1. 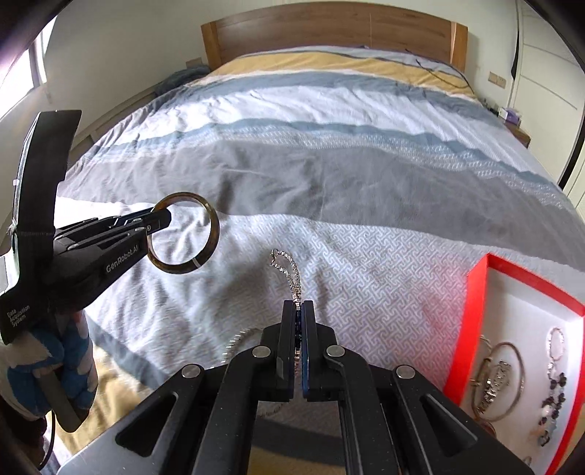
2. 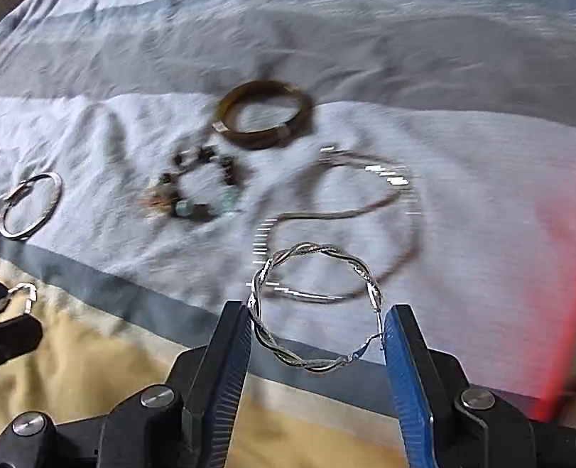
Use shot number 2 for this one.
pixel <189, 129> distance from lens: 339 mm
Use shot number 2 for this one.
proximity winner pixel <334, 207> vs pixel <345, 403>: pixel <345, 403>
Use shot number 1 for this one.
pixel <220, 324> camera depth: 168 mm
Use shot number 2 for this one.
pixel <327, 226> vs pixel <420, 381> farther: pixel <327, 226>
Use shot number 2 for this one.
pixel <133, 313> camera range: 242 mm
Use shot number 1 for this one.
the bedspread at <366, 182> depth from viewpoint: 248 mm
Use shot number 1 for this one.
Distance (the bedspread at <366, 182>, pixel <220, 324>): 214 mm
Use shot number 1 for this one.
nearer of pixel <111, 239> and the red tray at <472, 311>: pixel <111, 239>
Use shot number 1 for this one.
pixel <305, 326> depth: 96 mm
